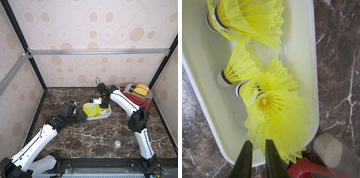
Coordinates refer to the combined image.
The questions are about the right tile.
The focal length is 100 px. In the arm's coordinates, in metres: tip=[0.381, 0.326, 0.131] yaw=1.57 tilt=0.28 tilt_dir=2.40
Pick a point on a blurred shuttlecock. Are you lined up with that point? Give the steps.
Blurred shuttlecock: pixel (272, 108)
Going straight down, the gripper lands at: (248, 99)
Error right in the image ~ 0.030 m
Error up in the image ~ 0.010 m (as if seen from straight overhead; perspective puts the point's pixel below the landing spot)
Image right, in the arm's axes = (cos(yaw), sin(yaw)) = (cos(1.57), sin(1.57)) = (0.001, 1.000)
Image up, in the arm's axes = (-sin(yaw), cos(yaw)) = (-1.000, 0.001)
Move = error right * image right + error up * image up = 0.030 * (0.001, 1.000) + 0.010 * (-1.000, 0.001) = (-0.010, 0.030) m
Target = tip + move = (0.381, 0.326) + (-0.010, 0.030) = (0.371, 0.356) m
Length of the move = sqrt((-0.010)**2 + 0.030**2) = 0.032 m
Lined up (within 0.02 m)? 0.032 >= 0.02, so no
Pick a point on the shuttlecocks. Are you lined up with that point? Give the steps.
Shuttlecocks: pixel (240, 67)
Going straight down, the gripper lands at: (248, 99)
Error right in the image ~ -0.014 m
Error up in the image ~ 0.064 m
Image right, in the arm's axes = (cos(yaw), sin(yaw)) = (cos(1.57), sin(1.57)) = (0.001, 1.000)
Image up, in the arm's axes = (-sin(yaw), cos(yaw)) = (-1.000, 0.001)
Move = error right * image right + error up * image up = -0.014 * (0.001, 1.000) + 0.064 * (-1.000, 0.001) = (-0.064, -0.014) m
Target = tip + move = (0.381, 0.326) + (-0.064, -0.014) = (0.317, 0.312) m
Length of the move = sqrt((-0.064)**2 + (-0.014)**2) = 0.066 m
Lined up (within 0.02 m)? 0.066 >= 0.02, so no
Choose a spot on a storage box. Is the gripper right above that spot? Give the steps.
Storage box: pixel (189, 50)
Going straight down, the gripper lands at: (248, 99)
Error right in the image ~ -0.074 m
Error up in the image ~ 0.083 m
Image right, in the arm's axes = (cos(yaw), sin(yaw)) = (cos(1.57), sin(1.57)) = (0.001, 1.000)
Image up, in the arm's axes = (-sin(yaw), cos(yaw)) = (-1.000, 0.001)
Move = error right * image right + error up * image up = -0.074 * (0.001, 1.000) + 0.083 * (-1.000, 0.001) = (-0.083, -0.074) m
Target = tip + move = (0.381, 0.326) + (-0.083, -0.074) = (0.298, 0.252) m
Length of the move = sqrt((-0.083)**2 + (-0.074)**2) = 0.111 m
Lined up (within 0.02 m)? 0.111 >= 0.02, so no
